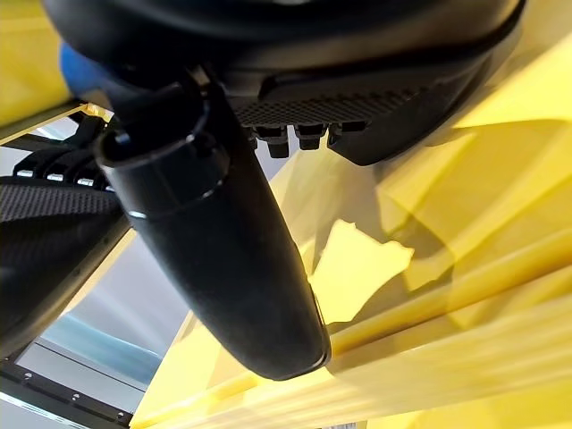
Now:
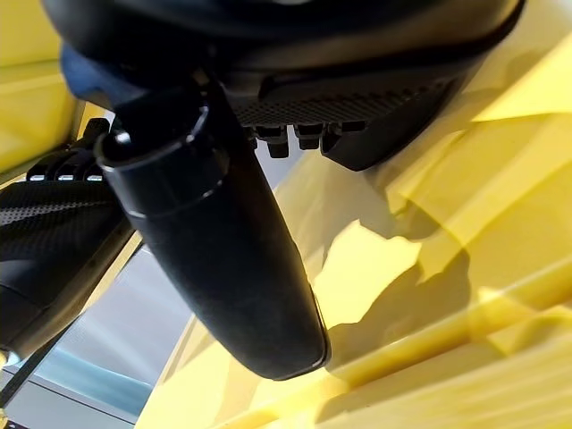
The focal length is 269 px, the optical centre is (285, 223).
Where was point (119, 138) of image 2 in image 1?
on the gripper
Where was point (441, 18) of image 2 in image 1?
on the gripper
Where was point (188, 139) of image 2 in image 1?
on the gripper
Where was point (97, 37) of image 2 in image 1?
on the gripper
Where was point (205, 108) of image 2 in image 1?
on the gripper
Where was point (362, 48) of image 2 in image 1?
on the gripper
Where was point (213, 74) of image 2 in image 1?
on the gripper
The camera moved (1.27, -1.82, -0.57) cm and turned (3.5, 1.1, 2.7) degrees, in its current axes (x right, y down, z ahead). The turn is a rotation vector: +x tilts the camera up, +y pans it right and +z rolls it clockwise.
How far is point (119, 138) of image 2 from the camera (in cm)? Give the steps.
Same point in image 1: it moves with the camera, so can't triangulate
Depth by eye ≈ 5.3 cm
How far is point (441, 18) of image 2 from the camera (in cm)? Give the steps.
Same point in image 1: it moves with the camera, so can't triangulate
Depth by eye ≈ 4.5 cm
